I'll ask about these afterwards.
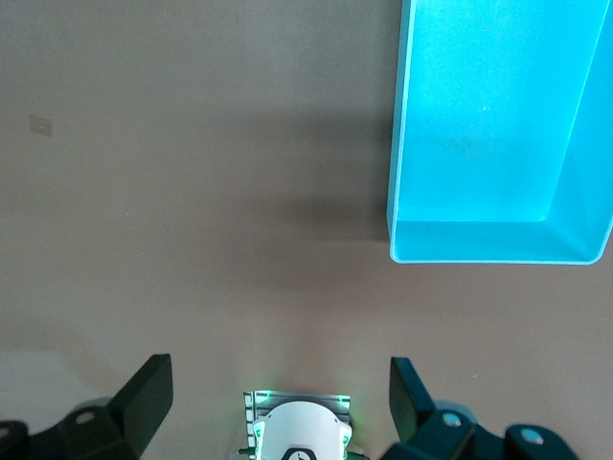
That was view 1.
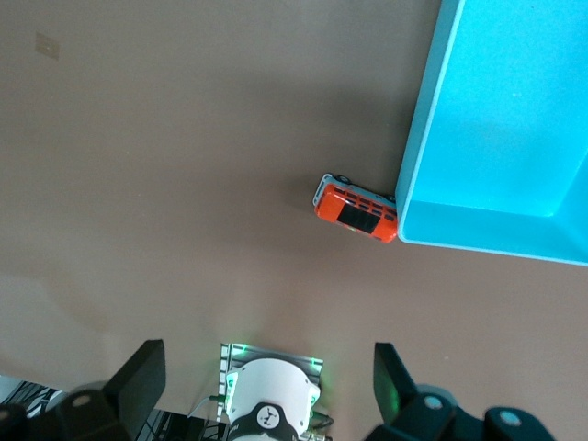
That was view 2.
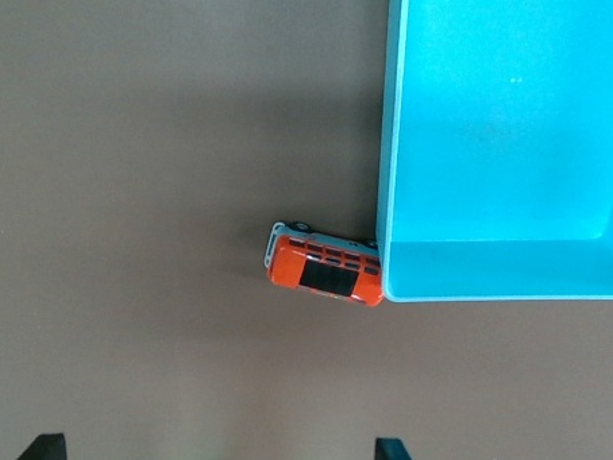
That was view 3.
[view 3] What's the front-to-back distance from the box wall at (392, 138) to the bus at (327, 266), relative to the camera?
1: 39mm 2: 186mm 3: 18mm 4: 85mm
4
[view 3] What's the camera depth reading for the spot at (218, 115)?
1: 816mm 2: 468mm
2
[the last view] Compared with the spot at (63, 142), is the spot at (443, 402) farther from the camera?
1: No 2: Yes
2
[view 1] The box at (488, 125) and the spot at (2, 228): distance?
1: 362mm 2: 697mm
2
